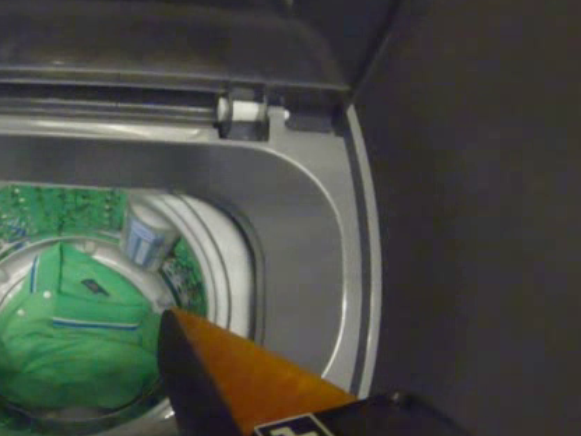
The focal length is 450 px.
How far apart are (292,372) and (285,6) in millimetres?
177

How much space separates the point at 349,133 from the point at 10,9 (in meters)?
0.201

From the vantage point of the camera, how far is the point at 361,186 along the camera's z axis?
252 mm

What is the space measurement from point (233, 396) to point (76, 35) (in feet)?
0.637

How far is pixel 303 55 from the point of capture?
228mm

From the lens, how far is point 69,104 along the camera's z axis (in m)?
0.216

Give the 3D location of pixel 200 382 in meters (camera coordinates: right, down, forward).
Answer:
(-0.019, 0.052, 0.116)

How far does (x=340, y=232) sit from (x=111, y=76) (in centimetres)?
15.5

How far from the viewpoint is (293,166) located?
245mm

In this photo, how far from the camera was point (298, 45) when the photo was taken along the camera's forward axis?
22.1 cm

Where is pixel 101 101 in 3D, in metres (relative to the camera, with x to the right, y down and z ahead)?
(-0.101, -0.073, 0.221)

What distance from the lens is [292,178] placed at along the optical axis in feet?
0.819

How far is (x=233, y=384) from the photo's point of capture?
0.115 metres

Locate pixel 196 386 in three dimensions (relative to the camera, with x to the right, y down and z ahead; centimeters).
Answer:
(-2.1, 5.4, 11.8)

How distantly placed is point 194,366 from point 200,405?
1.6 cm

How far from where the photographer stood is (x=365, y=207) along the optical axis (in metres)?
0.247

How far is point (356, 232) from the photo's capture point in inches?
9.80

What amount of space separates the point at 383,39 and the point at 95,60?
15.7cm
